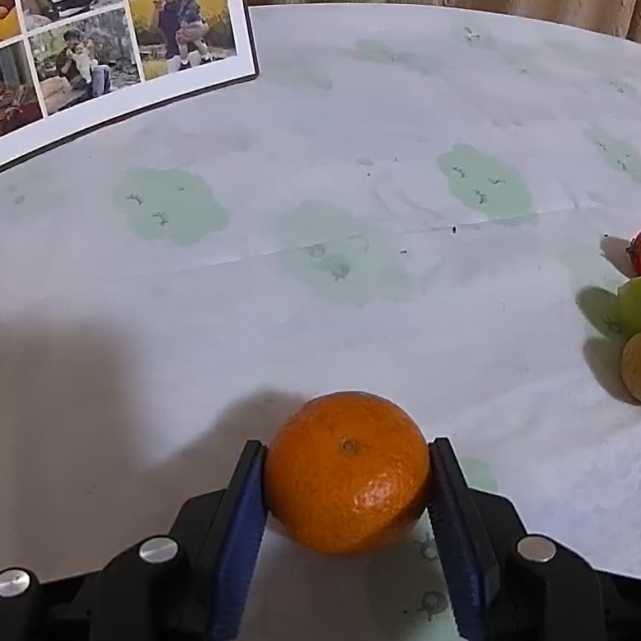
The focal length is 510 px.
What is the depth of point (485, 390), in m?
0.160
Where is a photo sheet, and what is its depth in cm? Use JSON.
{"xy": [30, 38], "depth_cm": 21.5}
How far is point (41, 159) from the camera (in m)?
0.246
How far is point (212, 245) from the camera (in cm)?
19.9
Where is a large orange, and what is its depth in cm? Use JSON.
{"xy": [345, 462], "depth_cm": 10.1}
